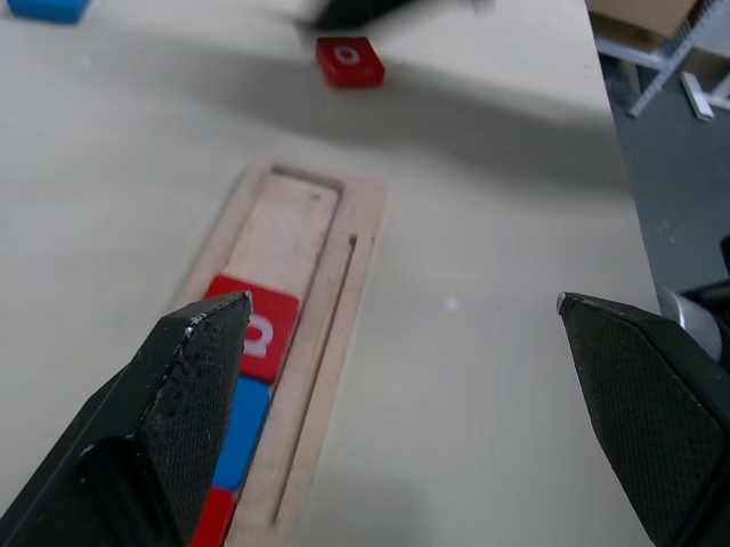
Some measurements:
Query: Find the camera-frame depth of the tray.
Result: 6.1 inches
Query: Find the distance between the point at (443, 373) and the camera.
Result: 6.3 inches
